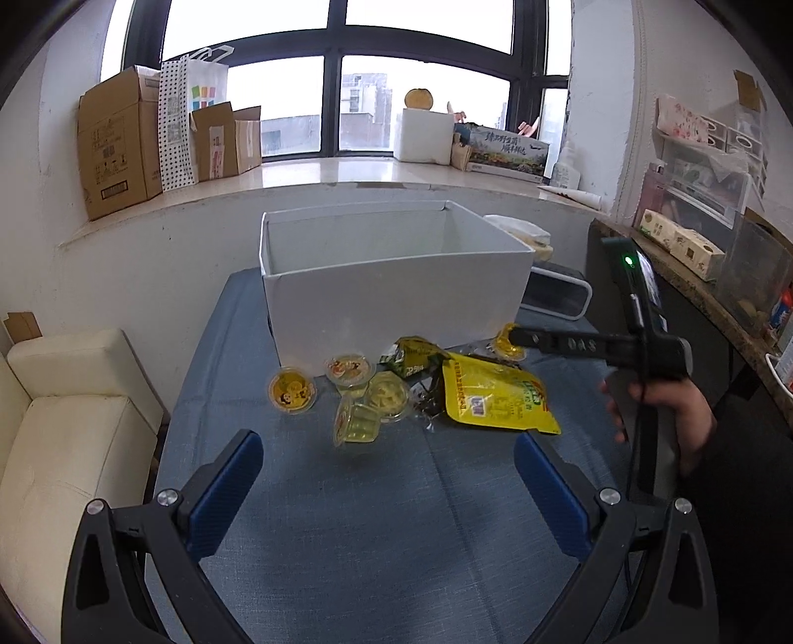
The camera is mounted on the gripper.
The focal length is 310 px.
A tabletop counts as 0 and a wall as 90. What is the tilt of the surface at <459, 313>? 90 deg
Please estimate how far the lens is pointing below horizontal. 36 deg
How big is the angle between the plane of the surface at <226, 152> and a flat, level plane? 90 deg
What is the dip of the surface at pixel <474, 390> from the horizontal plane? 6 deg
